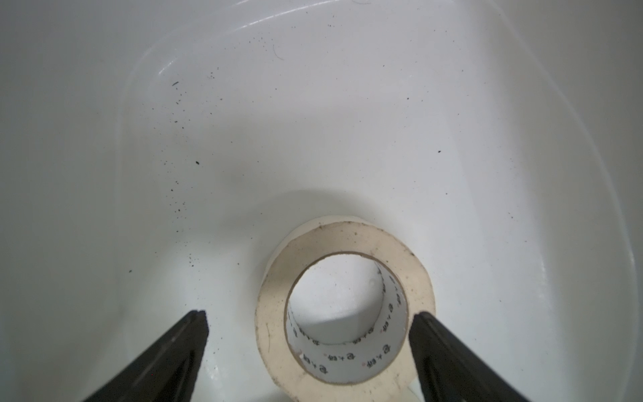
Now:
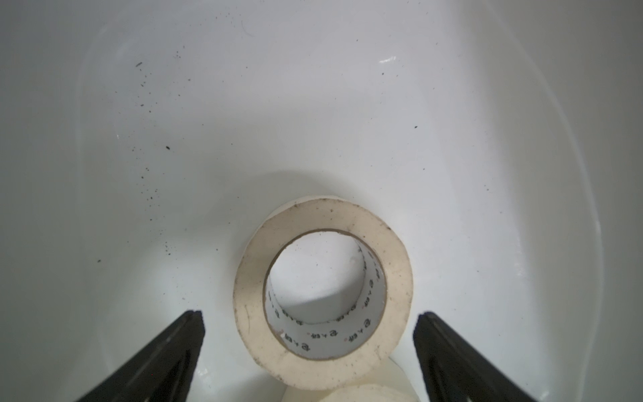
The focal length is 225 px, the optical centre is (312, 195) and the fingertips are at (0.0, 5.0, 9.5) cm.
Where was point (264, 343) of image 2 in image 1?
[283, 363]
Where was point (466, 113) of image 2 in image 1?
[490, 138]
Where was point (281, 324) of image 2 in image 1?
[299, 343]
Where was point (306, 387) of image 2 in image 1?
out of view
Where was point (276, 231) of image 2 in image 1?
[300, 252]
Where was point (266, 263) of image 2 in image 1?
[288, 283]
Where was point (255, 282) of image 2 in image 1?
[277, 301]
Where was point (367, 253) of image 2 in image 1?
[387, 277]
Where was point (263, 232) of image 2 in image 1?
[287, 252]
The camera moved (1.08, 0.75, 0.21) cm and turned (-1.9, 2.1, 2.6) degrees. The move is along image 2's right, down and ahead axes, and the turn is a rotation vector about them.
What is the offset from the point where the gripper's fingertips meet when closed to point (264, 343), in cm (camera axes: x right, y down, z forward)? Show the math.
Same point in image 1: (283, 363)
Lens distortion: small
Corrected for the turn = (283, 363) rotated by (1.9, -2.1, -2.6) degrees = (283, 354)
Disparity in x = 283 - 264 = 19 px
Pixels from centre = 283 - 312 = -29 px
Depth = (focal length · move right - pixels from centre · move ahead) / disparity = (225 · 1.08 - (-29) · 0.21) / 19 = (243 - (-6.09)) / 19 = 249.09 / 19 = 13.1 cm
Right of the camera ≈ -2.8 cm
Down from the camera ≈ 8.1 cm
Offset = (right, down, depth) - fingertips = (-2.8, 8.1, 13.1) - (0.0, 5.0, 9.5) = (-2.8, 3.1, 3.6) cm
Is that point where the fingertips would close? no
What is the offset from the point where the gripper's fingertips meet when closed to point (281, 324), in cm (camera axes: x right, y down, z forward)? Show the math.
Same point in image 1: (299, 343)
Lens distortion: small
Corrected for the turn = (299, 343) rotated by (1.9, -2.1, -2.6) degrees = (298, 333)
Disparity in x = 298 - 281 = 17 px
Pixels from centre = 298 - 312 = -14 px
Depth = (focal length · move right - pixels from centre · move ahead) / disparity = (225 · 1.08 - (-14) · 0.21) / 17 = (243 - (-2.94)) / 17 = 245.94 / 17 = 14.5 cm
Right of the camera ≈ -2.0 cm
Down from the camera ≈ 7.8 cm
Offset = (right, down, depth) - fingertips = (-2.0, 7.8, 14.5) - (0.0, 5.0, 9.5) = (-2.0, 2.8, 5.0) cm
Is that point where the fingertips would close? no
